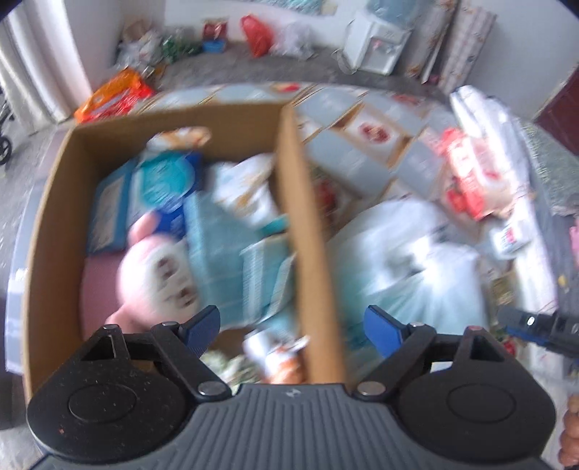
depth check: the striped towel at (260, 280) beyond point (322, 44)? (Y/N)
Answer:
N
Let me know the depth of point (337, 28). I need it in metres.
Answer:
1.235 metres
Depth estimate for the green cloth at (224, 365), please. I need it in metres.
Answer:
0.239 metres
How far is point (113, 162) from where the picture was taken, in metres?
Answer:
0.299 metres
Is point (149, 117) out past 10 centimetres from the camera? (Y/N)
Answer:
Y
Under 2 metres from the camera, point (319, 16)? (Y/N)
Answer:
Y
